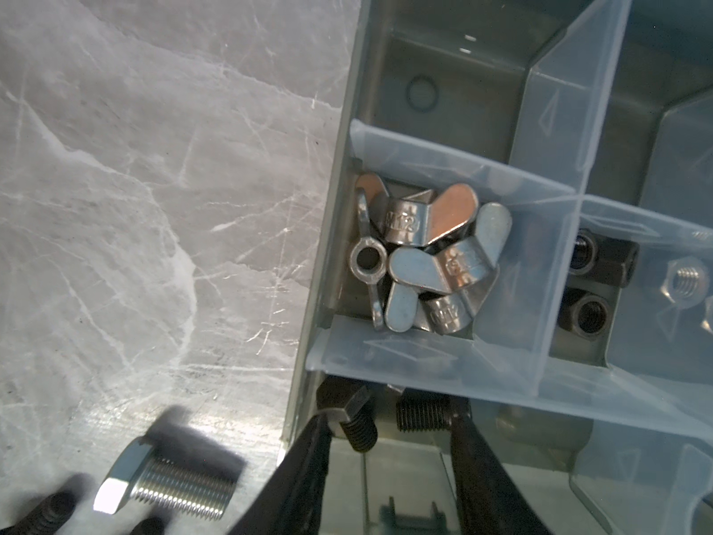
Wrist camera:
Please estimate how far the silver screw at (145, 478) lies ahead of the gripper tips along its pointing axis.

1.5 cm

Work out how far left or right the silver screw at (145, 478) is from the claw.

left: 10.4 cm

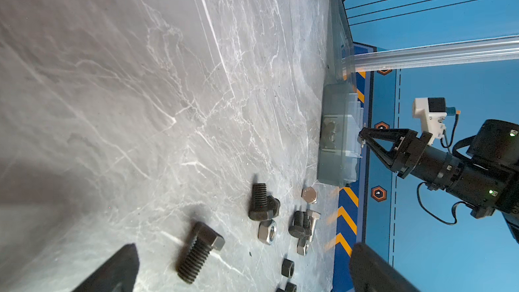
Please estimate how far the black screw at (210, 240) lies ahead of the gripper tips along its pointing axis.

4.2 cm

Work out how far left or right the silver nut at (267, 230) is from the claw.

right: 2.7 cm

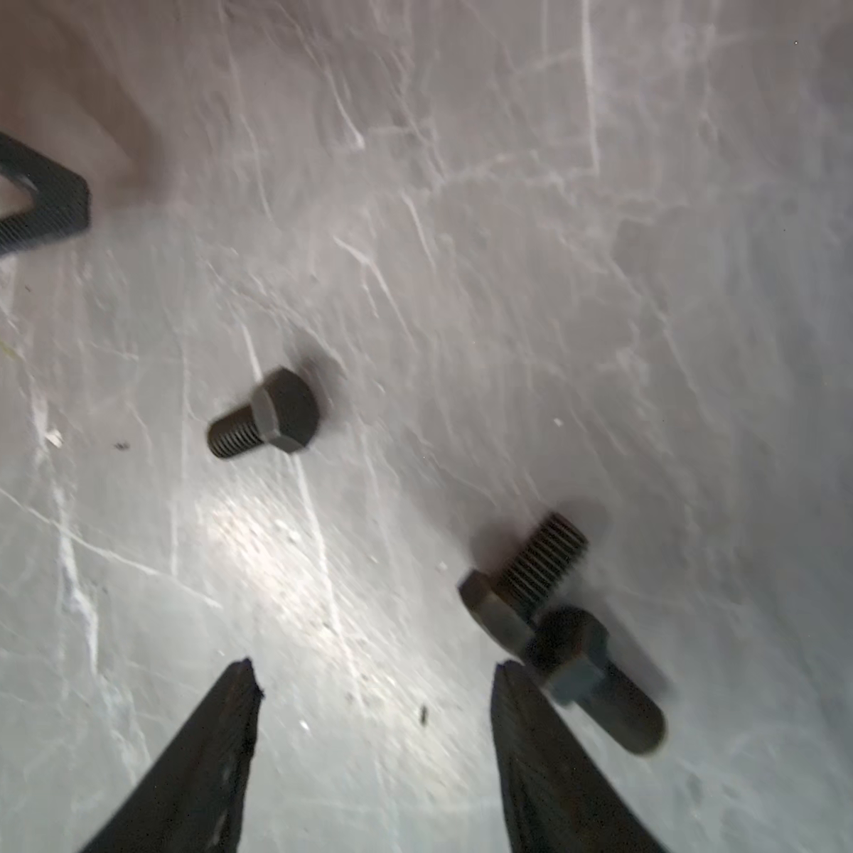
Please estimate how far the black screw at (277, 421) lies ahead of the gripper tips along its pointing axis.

5.8 cm

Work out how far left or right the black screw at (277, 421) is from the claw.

left: 2.6 cm

